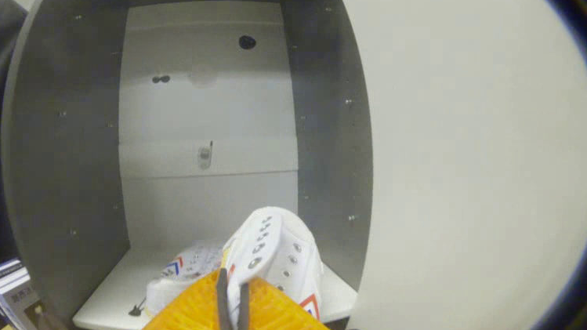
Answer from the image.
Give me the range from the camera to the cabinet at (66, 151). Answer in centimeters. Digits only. 20.7
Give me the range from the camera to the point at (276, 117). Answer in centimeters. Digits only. 48.4
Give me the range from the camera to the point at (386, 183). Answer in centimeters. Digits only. 23.6
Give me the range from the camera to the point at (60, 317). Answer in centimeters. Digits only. 13.2
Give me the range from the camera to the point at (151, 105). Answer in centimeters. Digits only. 40.7
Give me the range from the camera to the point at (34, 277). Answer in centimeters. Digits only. 11.7
